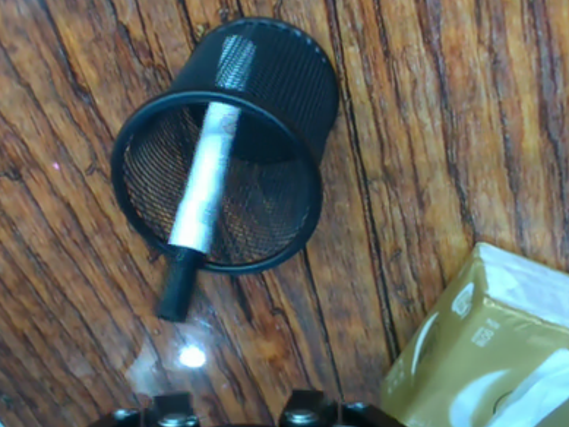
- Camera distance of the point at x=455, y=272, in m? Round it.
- 0.39 metres.
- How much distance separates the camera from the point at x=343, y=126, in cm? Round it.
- 35 centimetres.
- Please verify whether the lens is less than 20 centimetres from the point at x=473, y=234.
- Nope.
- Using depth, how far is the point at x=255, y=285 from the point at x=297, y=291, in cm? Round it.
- 3 centimetres.
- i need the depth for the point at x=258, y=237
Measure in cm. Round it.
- 40 centimetres.
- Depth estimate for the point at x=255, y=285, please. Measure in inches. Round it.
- 17 inches.
